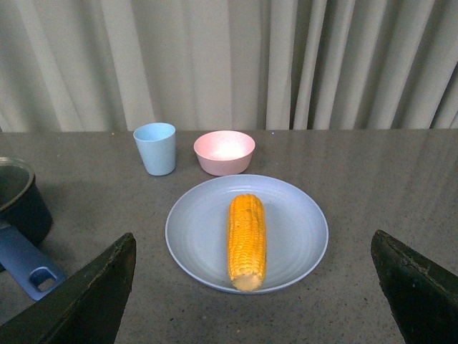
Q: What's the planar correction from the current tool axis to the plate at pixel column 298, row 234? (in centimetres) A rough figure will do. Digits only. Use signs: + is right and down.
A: (9, 21)
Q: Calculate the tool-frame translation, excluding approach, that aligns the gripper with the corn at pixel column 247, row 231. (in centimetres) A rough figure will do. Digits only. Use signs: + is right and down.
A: (1, 16)
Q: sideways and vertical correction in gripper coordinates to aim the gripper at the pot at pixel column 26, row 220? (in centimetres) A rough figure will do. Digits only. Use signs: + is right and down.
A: (-28, 17)
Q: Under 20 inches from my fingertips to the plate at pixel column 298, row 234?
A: Yes
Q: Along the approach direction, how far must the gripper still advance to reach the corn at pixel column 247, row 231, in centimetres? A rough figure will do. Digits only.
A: 19
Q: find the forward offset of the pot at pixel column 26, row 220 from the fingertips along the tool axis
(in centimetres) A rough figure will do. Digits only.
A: 22
